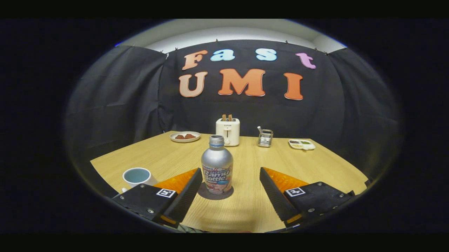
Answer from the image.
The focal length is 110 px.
Q1. Find the depth of the bottle. Answer in a sentence.
A1. The depth of the bottle is 206 millimetres.

Q2. How wide is the bottle, so I know how far to open the claw? Answer in a sentence.
A2. The physical width of the bottle comes out to 62 millimetres.

